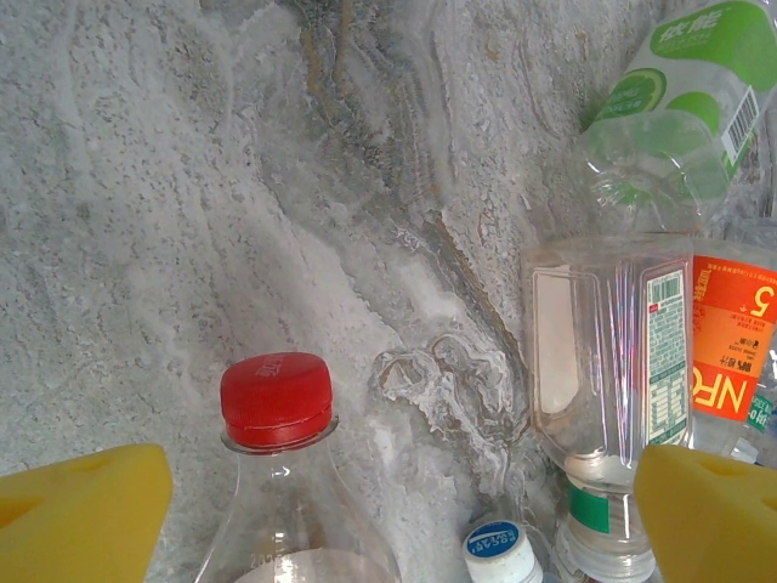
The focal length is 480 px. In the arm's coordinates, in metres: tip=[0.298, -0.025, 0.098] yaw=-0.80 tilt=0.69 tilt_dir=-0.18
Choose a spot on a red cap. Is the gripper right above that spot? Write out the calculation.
Red cap: at (276, 395)
Spot straight below the gripper: (316, 415)
Error right in the picture: about -0.011 m
Error up in the picture: about 0.006 m
Picture right, in the arm's axes = (cos(yaw), sin(yaw)) = (cos(-0.80), sin(-0.80)) = (0.697, -0.717)
Picture up, in the arm's axes = (-sin(yaw), cos(yaw)) = (0.717, 0.697)
Move = error right * picture right + error up * picture up = -0.011 * (0.697, -0.717) + 0.006 * (0.717, 0.697) = (-0.003, 0.012) m
Target = tip + move = (0.298, -0.025) + (-0.003, 0.012) = (0.295, -0.013) m
Length of the move = sqrt((-0.003)^2 + 0.012^2) = 0.012 m
Lined up (within 0.02 m)? 0.012 < 0.02, so yes
